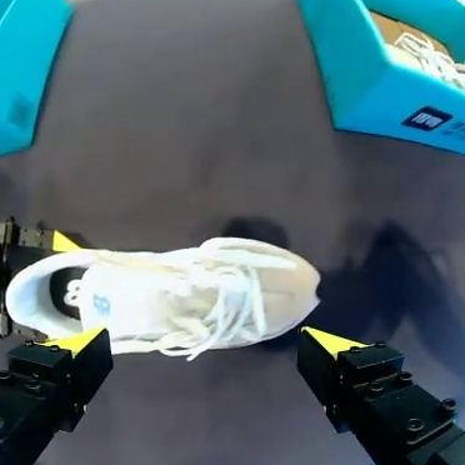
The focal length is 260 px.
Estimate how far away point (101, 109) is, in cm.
29.6
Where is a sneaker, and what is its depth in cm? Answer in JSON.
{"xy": [165, 296], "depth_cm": 19.4}
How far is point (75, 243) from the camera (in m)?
0.289
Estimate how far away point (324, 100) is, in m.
0.280
